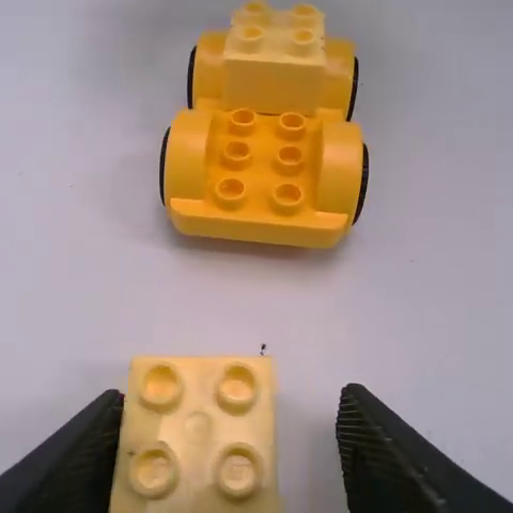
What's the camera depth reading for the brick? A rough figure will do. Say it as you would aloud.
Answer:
Eight centimetres.
